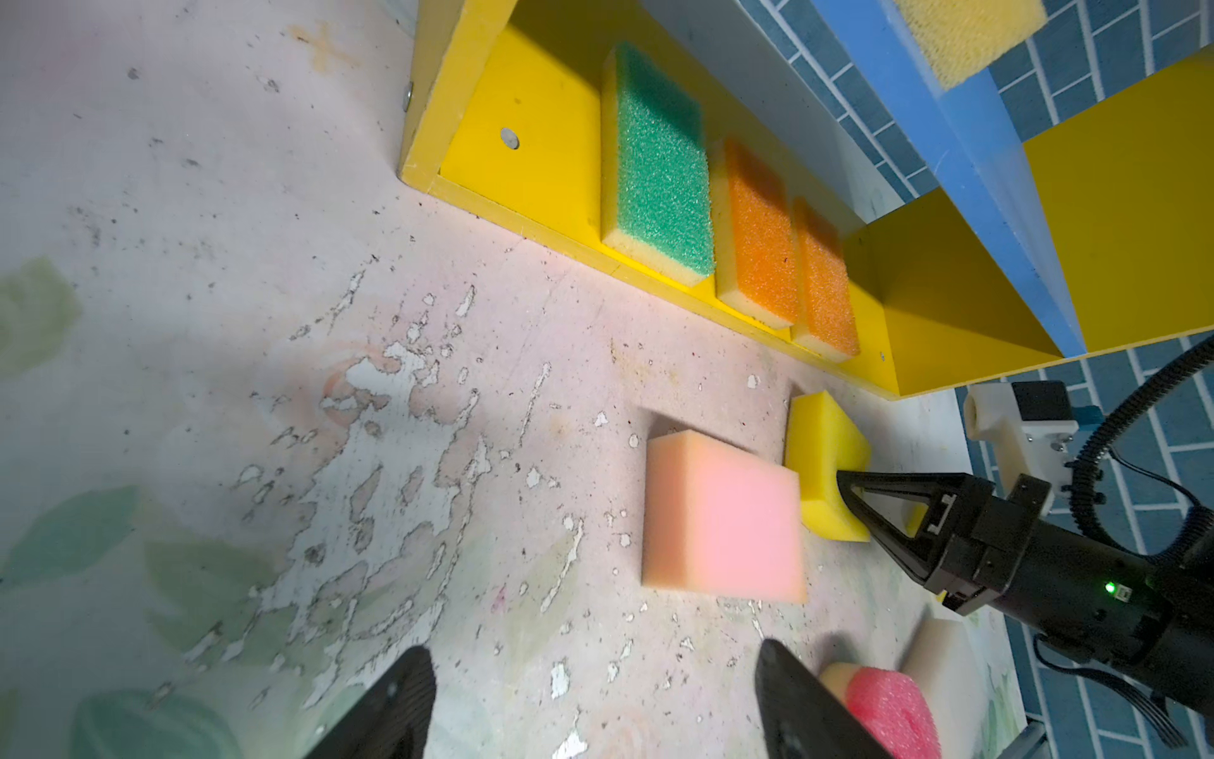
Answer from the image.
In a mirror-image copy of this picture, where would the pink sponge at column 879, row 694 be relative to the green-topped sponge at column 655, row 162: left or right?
left

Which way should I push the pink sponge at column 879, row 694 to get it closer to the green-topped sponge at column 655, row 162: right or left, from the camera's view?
left

